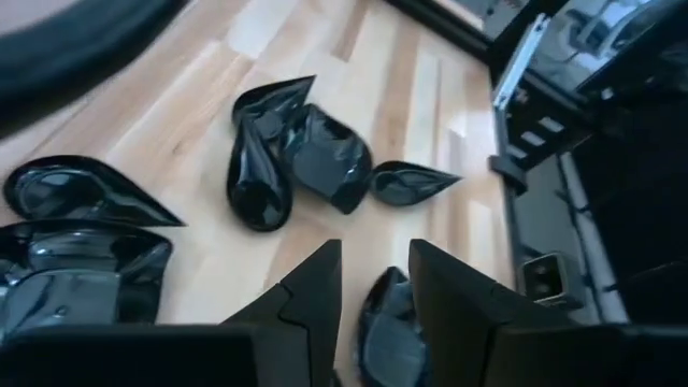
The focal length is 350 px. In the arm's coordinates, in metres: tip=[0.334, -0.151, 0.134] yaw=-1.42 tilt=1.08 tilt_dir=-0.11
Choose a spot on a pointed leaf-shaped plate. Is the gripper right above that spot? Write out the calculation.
Pointed leaf-shaped plate: pixel (66, 186)
Spot straight below the gripper: (265, 359)
Offset right in the picture ≈ -0.134 m
Offset up in the picture ≈ 0.076 m
Picture right, in the arm's axes = (cos(yaw), sin(yaw)) = (cos(-1.42), sin(-1.42)) = (0.150, -0.989)
Picture up, in the arm's axes = (-sin(yaw), cos(yaw)) = (0.989, 0.150)
Move = offset right · picture right + offset up · picture up = -0.134 · (0.150, -0.989) + 0.076 · (0.989, 0.150) = (0.055, 0.144) m
Target = tip + move = (0.334, -0.151) + (0.055, 0.144) = (0.389, -0.007) m
Length of the move = √(0.055² + 0.144²) = 0.154 m
Lined up (within 0.02 m)? 0.154 ≥ 0.02, so no
